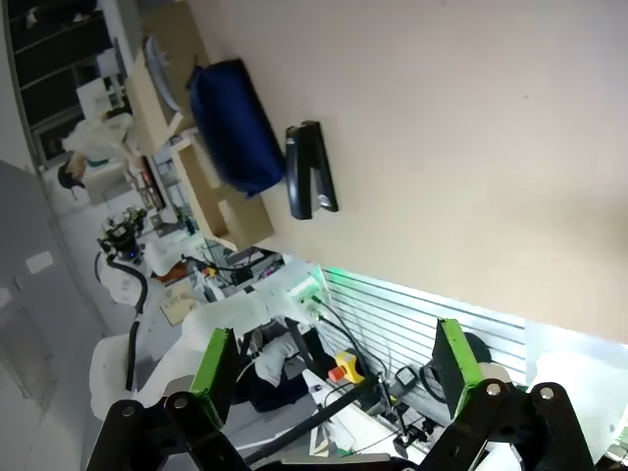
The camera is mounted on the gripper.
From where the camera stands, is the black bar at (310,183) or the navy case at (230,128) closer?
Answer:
The black bar.
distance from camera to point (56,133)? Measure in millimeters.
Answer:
Around 4752 mm.
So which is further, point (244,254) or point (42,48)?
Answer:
Point (42,48).
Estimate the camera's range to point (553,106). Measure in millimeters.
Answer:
Around 176 mm.
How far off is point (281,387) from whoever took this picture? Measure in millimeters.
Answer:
Around 2882 mm.
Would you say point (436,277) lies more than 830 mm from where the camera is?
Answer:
No.
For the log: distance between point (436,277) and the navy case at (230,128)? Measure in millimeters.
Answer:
Around 355 mm.
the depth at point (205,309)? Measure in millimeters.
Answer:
Around 851 mm.
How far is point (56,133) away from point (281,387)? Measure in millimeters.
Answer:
Around 5430 mm.
